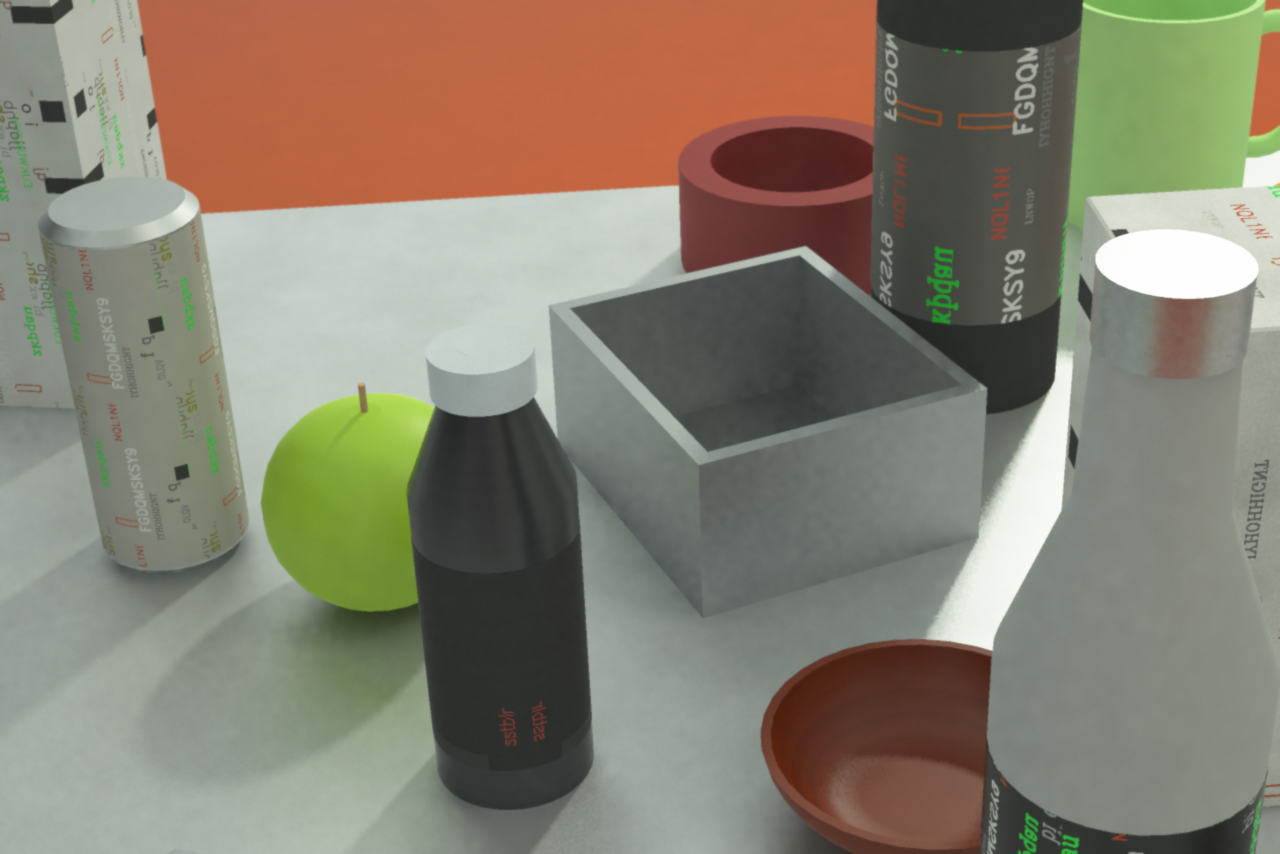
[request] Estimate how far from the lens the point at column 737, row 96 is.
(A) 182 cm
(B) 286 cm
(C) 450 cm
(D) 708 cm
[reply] B
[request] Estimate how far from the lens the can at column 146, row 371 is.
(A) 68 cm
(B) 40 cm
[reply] A
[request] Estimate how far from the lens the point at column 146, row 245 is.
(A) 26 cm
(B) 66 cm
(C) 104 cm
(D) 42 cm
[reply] B
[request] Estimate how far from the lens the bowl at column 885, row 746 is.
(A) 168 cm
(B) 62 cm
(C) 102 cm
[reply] B
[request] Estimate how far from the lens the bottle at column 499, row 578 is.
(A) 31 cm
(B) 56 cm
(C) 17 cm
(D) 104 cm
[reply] B
